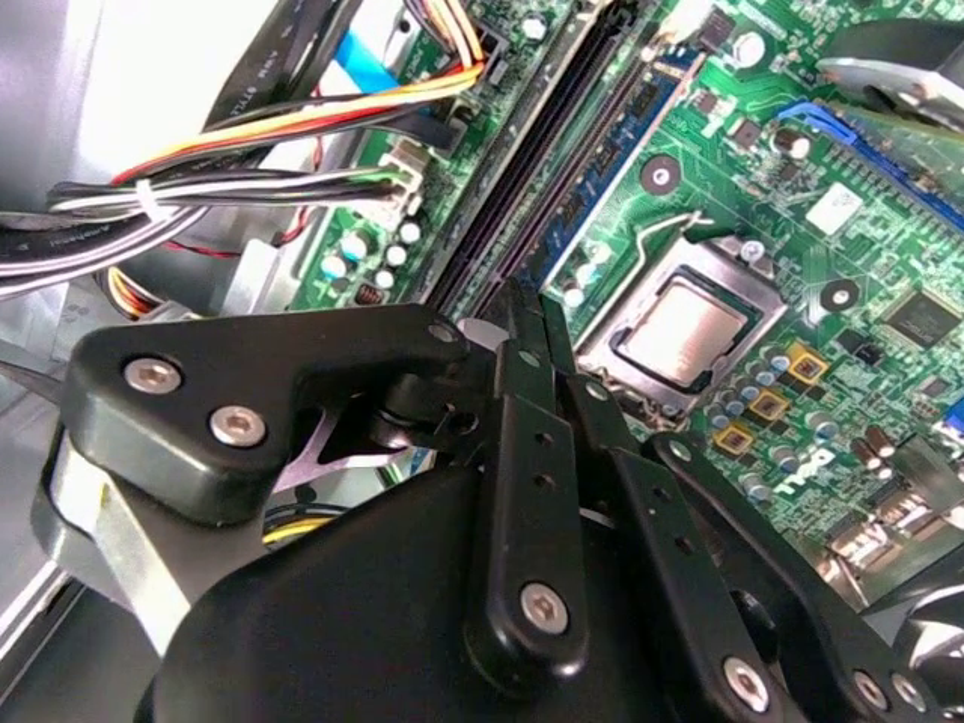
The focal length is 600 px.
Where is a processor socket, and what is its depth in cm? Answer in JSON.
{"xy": [681, 327], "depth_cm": 19.8}
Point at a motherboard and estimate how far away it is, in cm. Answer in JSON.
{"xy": [711, 173], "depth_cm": 17.8}
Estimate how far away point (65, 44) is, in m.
0.183
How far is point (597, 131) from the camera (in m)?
0.171
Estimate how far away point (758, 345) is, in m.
0.202
